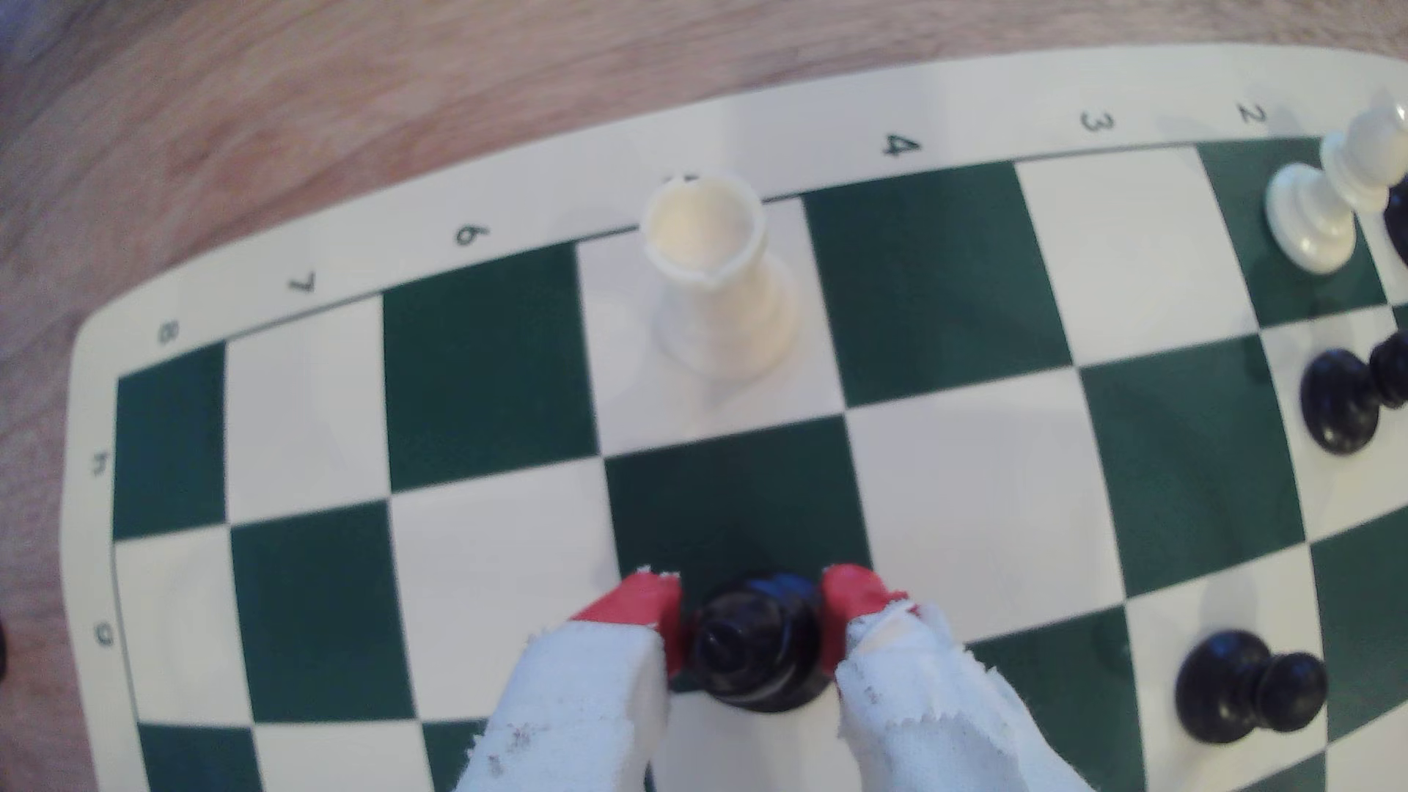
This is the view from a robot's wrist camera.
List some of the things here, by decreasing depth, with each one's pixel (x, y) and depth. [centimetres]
green and white chessboard: [331, 474]; 14.2 cm
white chess pawn: [1310, 210]; 12.4 cm
white chess pawn: [728, 310]; 11.7 cm

